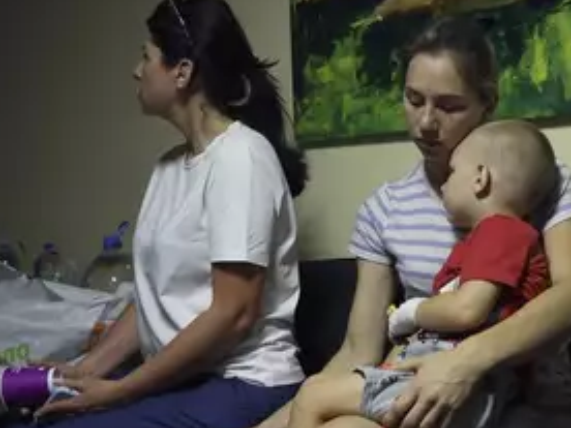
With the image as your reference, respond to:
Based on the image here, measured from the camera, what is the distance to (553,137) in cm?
209

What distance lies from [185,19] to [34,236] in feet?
5.27

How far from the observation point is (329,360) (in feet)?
7.07

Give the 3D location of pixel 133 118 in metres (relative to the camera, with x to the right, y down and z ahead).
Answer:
(-0.43, -0.27, 3.21)

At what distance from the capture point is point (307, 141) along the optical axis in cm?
259

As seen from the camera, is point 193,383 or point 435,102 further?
point 193,383

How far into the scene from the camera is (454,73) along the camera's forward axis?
5.91ft

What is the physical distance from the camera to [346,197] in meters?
2.53

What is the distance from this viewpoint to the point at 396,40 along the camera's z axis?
7.77 feet

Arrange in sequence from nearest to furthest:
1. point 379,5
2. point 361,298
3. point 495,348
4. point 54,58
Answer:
1. point 495,348
2. point 361,298
3. point 379,5
4. point 54,58

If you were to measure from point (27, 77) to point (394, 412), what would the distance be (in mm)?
2414

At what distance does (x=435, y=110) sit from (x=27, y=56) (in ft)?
7.11

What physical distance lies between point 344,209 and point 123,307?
1.88 ft

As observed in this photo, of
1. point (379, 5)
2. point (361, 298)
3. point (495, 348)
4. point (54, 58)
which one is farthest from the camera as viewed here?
point (54, 58)

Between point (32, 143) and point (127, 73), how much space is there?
0.59 meters

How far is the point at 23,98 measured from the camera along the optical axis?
3.69 meters

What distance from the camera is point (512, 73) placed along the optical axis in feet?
6.96

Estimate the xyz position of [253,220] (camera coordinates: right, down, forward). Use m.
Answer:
(-0.06, 0.01, 2.04)

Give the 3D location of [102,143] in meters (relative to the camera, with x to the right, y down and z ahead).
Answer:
(-0.54, -0.21, 3.32)

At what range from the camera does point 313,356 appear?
226cm

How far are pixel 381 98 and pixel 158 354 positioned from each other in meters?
0.75

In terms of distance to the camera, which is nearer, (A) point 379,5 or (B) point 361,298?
(B) point 361,298

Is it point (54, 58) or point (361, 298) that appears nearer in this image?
point (361, 298)
